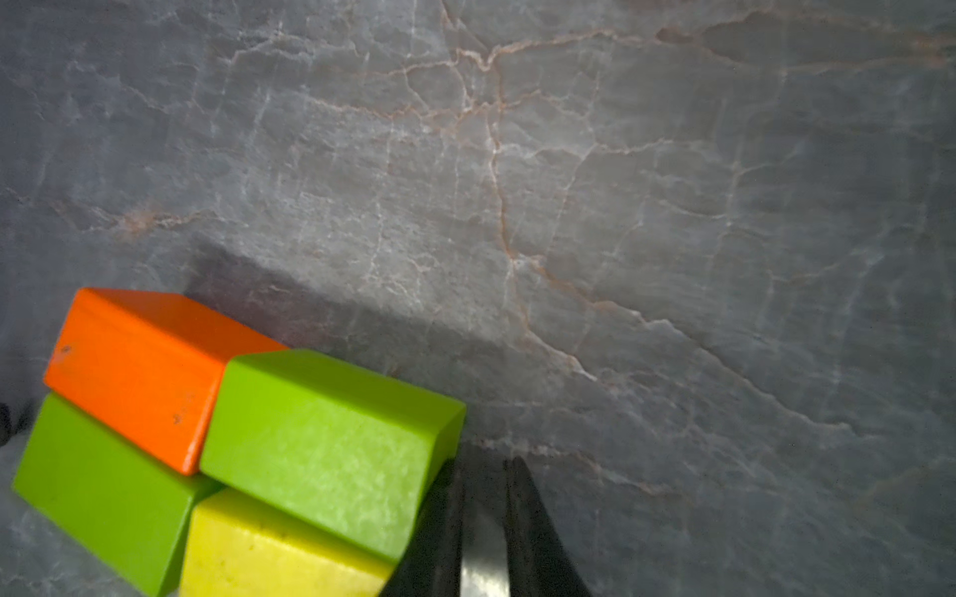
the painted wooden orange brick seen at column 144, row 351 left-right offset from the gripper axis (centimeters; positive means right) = -9.3
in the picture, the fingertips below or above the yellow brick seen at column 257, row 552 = above
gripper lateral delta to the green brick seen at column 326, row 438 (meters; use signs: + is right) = -0.036
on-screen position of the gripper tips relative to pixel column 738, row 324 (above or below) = below
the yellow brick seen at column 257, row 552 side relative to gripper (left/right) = left
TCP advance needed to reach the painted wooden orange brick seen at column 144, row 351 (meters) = 0.012
